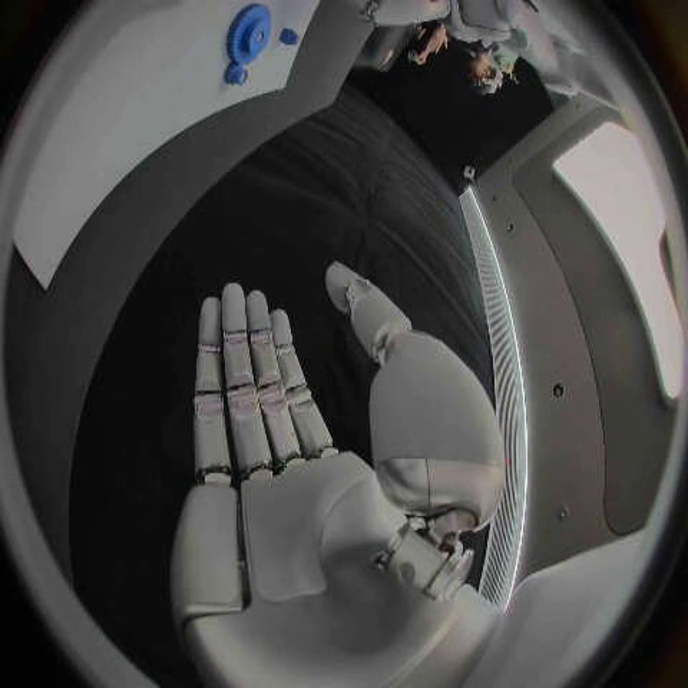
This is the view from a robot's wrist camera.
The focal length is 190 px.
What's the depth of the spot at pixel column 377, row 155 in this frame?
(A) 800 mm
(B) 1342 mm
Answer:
(B) 1342 mm
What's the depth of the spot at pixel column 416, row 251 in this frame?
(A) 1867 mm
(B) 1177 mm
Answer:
(B) 1177 mm
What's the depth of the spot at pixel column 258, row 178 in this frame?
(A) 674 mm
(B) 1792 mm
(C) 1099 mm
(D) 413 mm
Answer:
(A) 674 mm
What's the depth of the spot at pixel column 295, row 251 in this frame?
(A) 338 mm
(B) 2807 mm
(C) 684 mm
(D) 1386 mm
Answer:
(C) 684 mm
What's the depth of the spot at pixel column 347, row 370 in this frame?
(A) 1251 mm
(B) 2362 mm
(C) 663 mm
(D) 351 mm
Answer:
(C) 663 mm
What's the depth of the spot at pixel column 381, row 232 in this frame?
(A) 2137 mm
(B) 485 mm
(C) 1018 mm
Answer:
(C) 1018 mm
